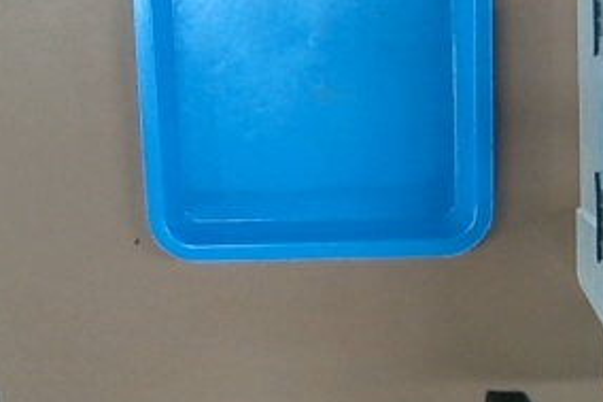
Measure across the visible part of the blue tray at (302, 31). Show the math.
Physical size ≈ 26.4 cm
Edge pixels: (137, 35), (489, 28)
Apparent size = √((489 − 137)² + (35 − 28)²) = 352 px
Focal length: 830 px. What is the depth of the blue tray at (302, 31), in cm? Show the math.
Distance from the camera = focal length × physical size / apparent size = 830 × 26.4 / 352 = 62.2 cm
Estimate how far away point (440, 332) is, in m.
0.67
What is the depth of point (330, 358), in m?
0.68
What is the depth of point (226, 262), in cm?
66.9
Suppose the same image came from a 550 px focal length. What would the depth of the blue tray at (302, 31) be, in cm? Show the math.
Distance from the camera = focal length × physical size / apparent size = 550 × 26.4 / 352 = 41.2 cm
